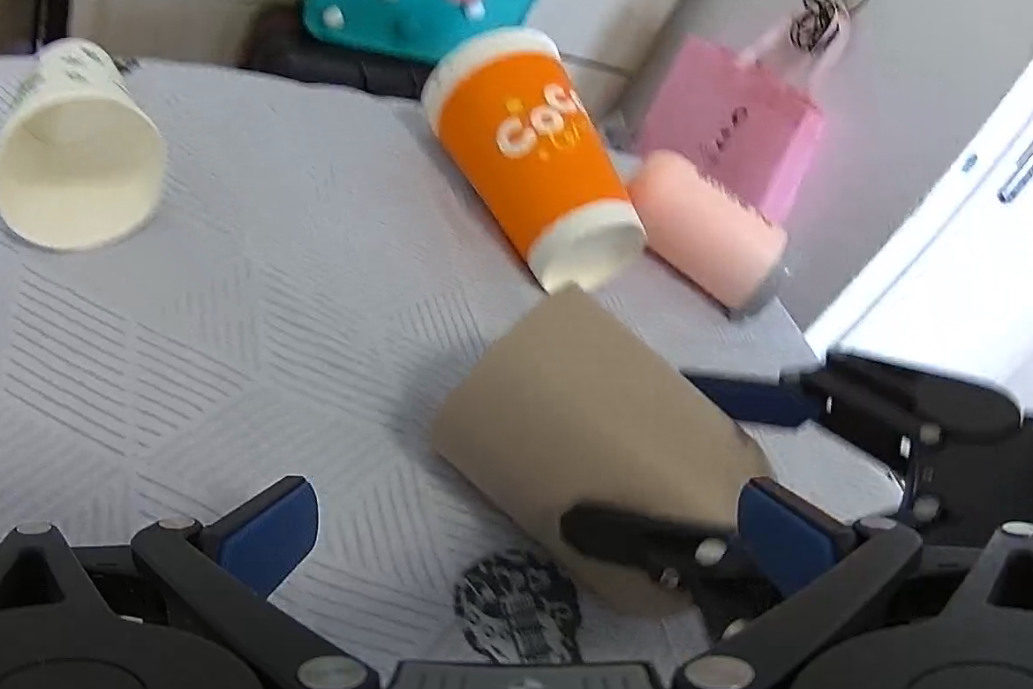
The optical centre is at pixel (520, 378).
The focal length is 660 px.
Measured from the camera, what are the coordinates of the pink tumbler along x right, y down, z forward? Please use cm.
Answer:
(11.7, -5.5, 38.1)
